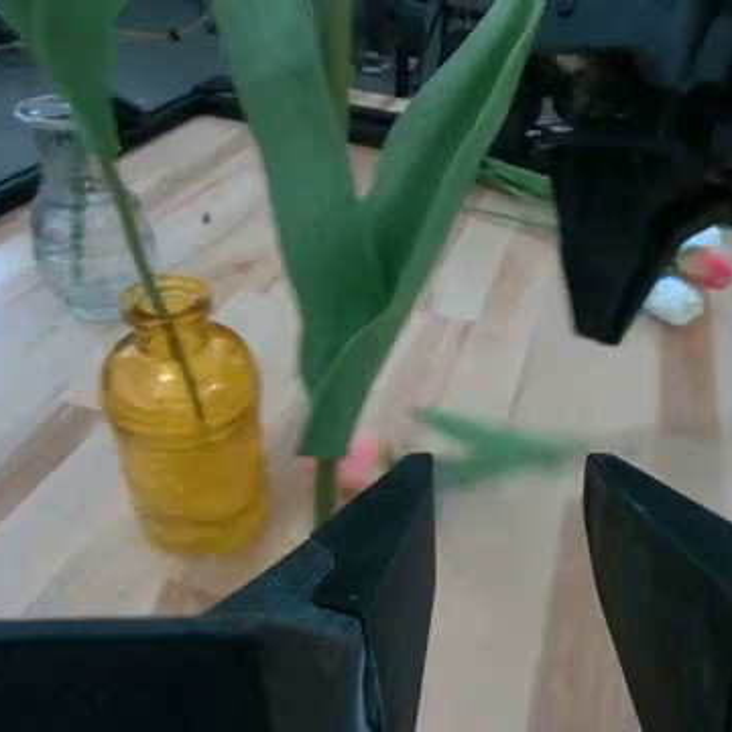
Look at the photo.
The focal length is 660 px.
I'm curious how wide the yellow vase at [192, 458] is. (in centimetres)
5.8
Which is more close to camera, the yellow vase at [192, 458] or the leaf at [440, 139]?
leaf
